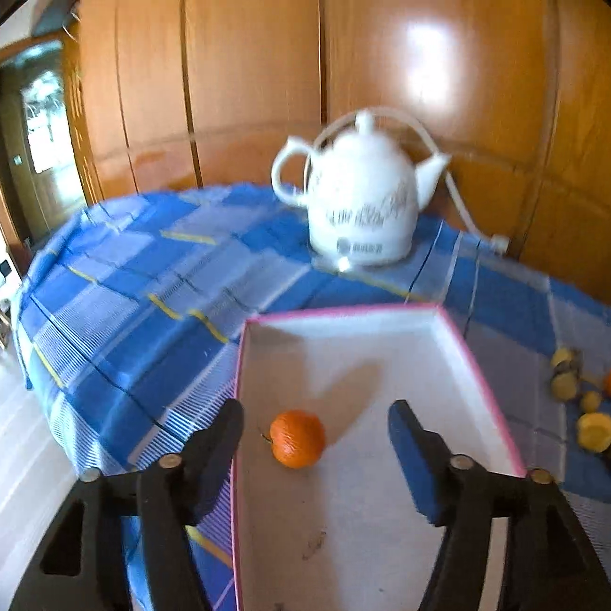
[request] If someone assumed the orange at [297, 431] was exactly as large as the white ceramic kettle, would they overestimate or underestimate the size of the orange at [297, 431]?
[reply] overestimate
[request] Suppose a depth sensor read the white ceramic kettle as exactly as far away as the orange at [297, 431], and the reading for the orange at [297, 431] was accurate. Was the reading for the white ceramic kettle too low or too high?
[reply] too low
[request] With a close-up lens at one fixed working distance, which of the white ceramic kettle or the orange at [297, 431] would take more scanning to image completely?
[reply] the white ceramic kettle
